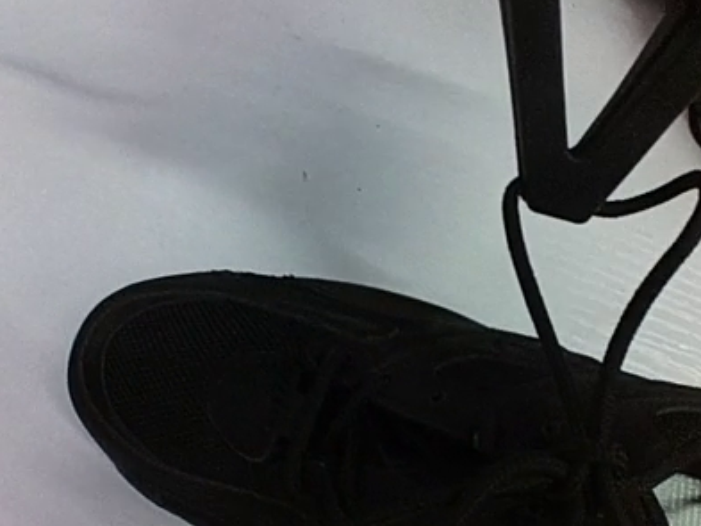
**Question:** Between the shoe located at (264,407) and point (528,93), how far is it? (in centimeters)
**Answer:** 10.1 centimeters

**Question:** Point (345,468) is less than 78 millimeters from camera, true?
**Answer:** Nope

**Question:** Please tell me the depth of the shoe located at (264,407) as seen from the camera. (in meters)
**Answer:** 0.156 meters

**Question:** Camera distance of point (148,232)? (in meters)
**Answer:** 0.254 meters

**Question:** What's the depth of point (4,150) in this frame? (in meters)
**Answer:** 0.274 meters

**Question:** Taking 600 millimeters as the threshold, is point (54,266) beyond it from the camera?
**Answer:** Nope

